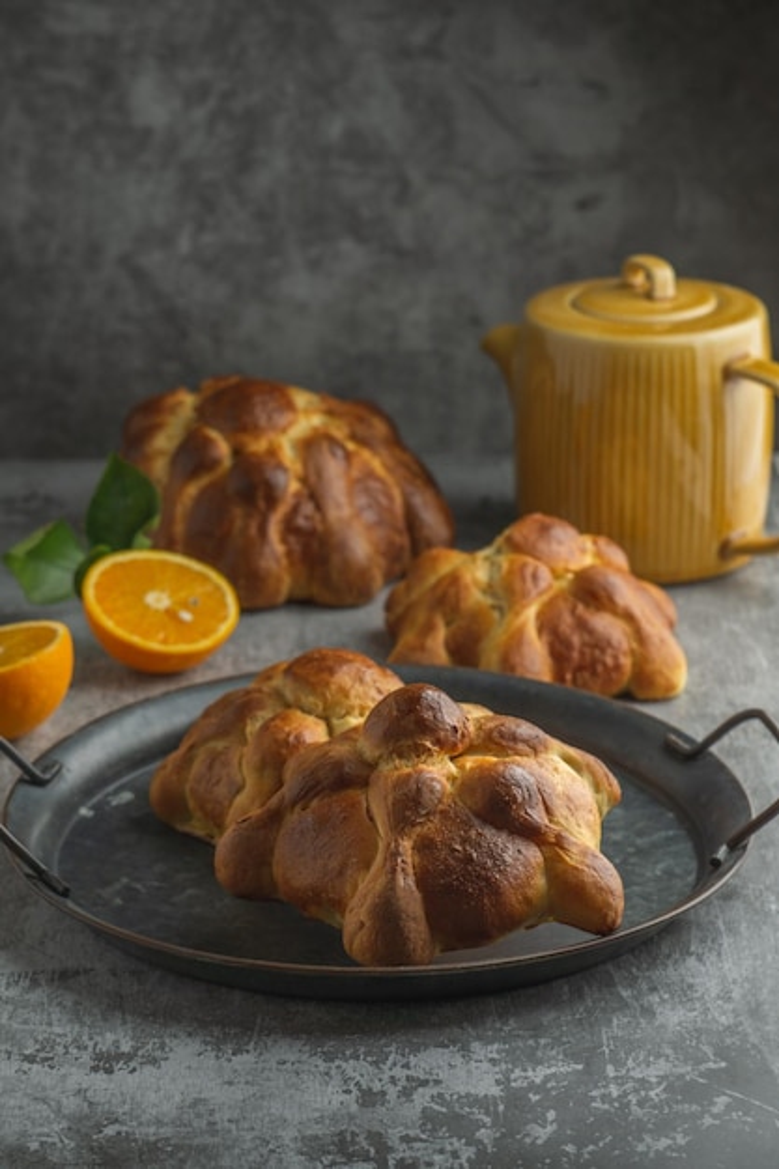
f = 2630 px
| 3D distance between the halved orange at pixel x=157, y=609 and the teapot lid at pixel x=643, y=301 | 0.27 m. |
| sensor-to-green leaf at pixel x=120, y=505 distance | 1.20 m. |
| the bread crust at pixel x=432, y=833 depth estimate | 0.90 m. |
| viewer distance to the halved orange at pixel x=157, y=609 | 1.15 m. |
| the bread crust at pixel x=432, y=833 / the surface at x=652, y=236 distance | 0.54 m. |
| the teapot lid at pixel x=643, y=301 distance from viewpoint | 1.21 m. |
